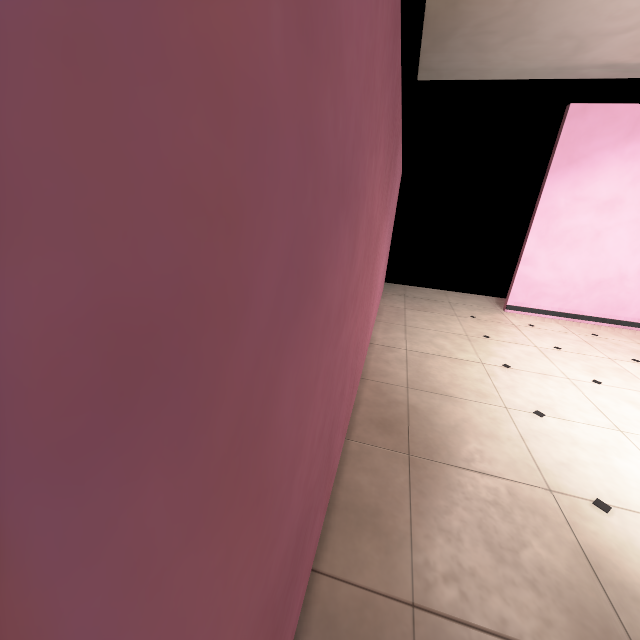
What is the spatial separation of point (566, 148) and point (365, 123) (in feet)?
12.672

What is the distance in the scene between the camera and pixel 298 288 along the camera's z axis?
0.323 meters

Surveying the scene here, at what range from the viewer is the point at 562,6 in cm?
212.8

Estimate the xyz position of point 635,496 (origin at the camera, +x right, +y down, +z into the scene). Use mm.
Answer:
(1376, 770, 1289)

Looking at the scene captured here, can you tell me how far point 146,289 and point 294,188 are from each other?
183 millimetres

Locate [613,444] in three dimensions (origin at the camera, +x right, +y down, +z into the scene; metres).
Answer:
(1.582, 0.671, 1.594)

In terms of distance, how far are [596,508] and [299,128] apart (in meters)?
1.777

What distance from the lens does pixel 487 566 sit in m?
0.982

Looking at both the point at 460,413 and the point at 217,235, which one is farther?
the point at 460,413

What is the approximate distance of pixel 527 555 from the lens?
102.4 centimetres

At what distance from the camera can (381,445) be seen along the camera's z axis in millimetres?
1454

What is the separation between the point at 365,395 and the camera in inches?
72.37

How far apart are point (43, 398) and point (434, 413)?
6.143 ft

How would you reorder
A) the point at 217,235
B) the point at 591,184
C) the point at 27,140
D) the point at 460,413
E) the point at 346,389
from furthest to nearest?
the point at 591,184
the point at 460,413
the point at 346,389
the point at 217,235
the point at 27,140

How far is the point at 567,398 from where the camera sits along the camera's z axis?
1.987 m

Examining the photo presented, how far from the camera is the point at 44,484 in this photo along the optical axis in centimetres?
9.4

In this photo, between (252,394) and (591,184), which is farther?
(591,184)

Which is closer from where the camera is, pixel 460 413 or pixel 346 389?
pixel 346 389

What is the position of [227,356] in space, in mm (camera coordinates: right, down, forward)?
(-61, 24, 195)

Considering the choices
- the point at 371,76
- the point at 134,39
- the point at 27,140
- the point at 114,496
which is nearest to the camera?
the point at 27,140

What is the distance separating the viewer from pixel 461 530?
1.089m

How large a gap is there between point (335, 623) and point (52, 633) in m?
1.026

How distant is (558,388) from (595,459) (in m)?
0.730
